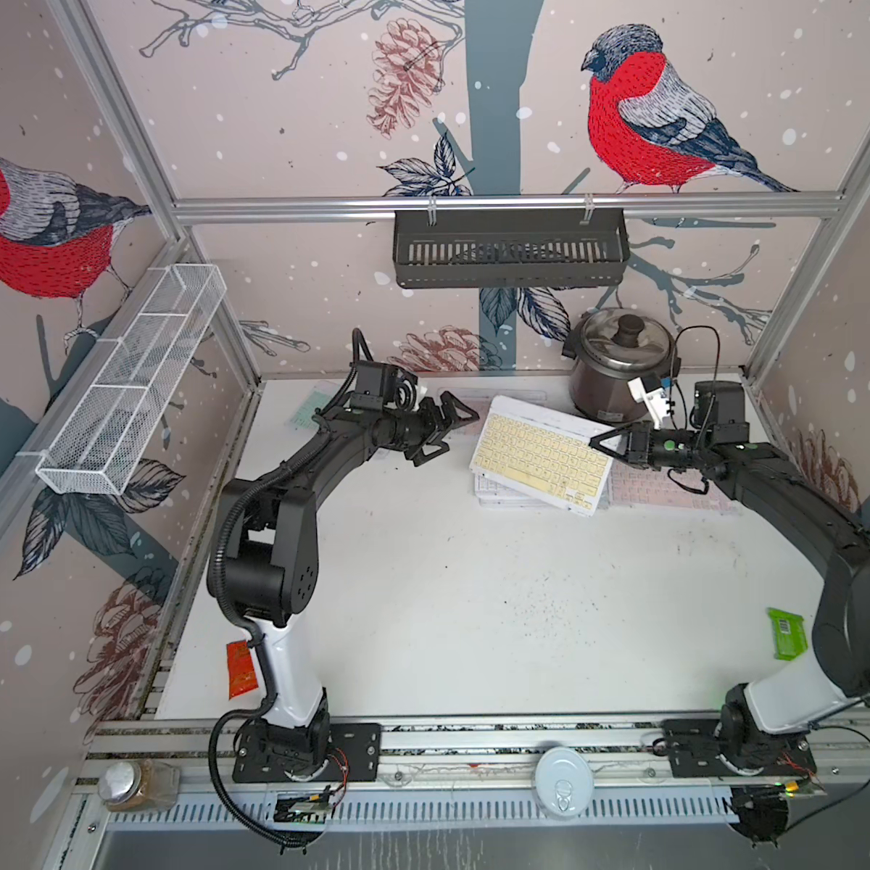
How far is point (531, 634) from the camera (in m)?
0.857
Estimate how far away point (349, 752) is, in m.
0.745
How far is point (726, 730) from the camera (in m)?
0.682
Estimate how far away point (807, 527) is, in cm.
54.0
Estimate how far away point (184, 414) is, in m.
1.013
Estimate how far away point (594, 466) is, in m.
0.836
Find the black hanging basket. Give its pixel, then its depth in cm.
(433, 248), 95.5 cm
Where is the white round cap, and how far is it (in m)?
(565, 777), 0.680 m
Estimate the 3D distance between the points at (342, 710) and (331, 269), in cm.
80.1
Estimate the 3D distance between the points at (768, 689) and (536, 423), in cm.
48.4
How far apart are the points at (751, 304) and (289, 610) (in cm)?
107.6
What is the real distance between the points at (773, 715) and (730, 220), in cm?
82.2
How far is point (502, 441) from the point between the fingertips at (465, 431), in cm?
6.8
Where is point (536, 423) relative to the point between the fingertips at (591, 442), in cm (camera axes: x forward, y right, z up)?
5.7, -8.2, 3.0
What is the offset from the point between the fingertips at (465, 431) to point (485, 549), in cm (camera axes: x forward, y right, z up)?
2.9, 3.6, -21.7
